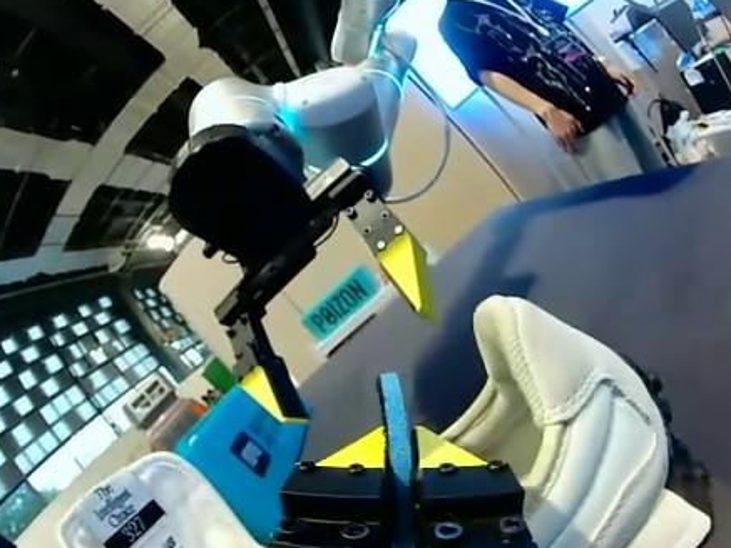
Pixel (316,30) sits 5.1m from the camera.
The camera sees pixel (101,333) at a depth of 5.9m.
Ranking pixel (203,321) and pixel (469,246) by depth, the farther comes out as pixel (203,321).
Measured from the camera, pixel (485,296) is 0.5m away.
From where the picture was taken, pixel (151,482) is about 0.1m away.
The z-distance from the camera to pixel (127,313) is 6.5m.
